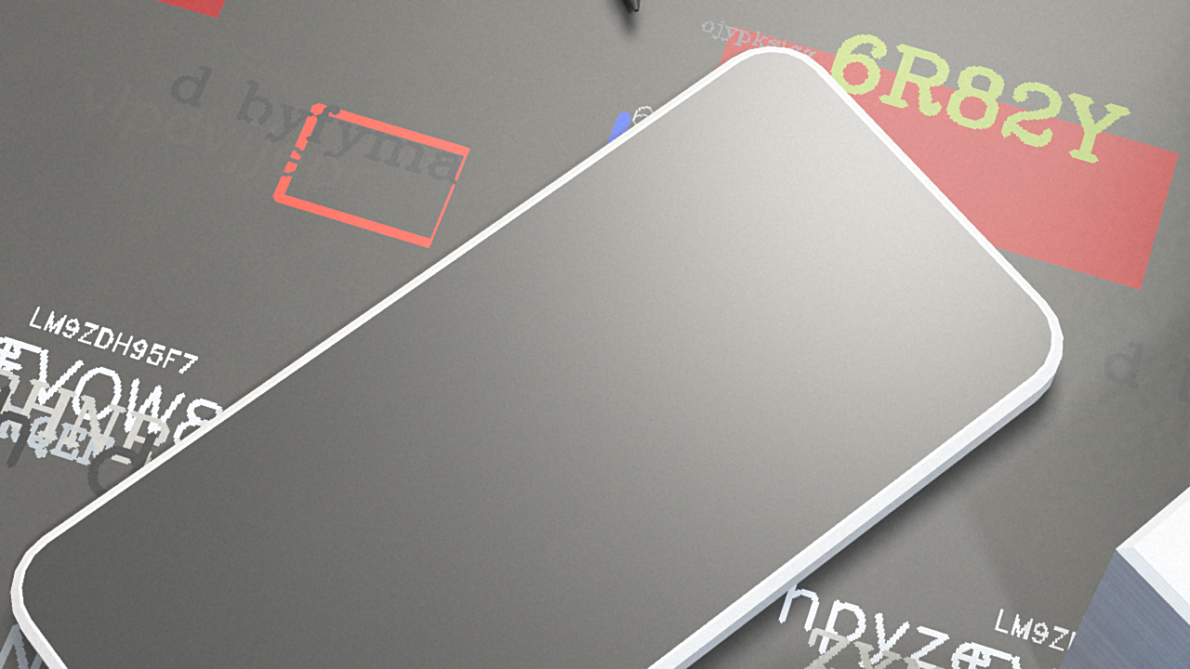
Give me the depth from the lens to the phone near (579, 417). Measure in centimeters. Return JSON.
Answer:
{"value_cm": 42.4}
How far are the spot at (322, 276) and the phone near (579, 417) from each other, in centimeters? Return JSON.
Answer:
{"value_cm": 5.2}
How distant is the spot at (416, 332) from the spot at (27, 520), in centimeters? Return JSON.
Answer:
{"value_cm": 6.8}
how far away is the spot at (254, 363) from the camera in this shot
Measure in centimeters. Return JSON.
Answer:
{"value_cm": 43.7}
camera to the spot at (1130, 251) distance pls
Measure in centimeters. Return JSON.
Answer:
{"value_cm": 44.4}
